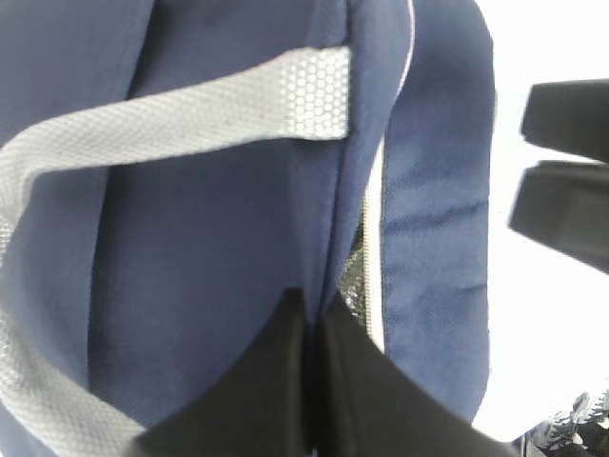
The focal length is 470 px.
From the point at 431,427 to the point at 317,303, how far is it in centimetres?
4.7

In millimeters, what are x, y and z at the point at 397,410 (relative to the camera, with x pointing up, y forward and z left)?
(-28, 67, -13)

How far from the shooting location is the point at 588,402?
4.097ft

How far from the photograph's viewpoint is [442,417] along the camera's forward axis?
2.60 inches

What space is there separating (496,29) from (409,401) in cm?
41.6

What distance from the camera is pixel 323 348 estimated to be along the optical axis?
3.65 inches

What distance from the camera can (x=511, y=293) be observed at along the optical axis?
1.605ft

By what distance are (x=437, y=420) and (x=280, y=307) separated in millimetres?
47

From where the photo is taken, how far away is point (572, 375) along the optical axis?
1.866 feet

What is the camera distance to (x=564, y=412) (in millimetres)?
1181

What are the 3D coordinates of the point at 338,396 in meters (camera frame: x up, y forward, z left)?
(-0.028, 0.072, -0.005)

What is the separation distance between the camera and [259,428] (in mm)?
60

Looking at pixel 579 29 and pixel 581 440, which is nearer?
pixel 579 29

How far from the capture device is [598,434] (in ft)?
4.09

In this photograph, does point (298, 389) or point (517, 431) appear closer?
point (298, 389)

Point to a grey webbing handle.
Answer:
(189, 119)

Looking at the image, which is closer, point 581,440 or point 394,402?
point 394,402
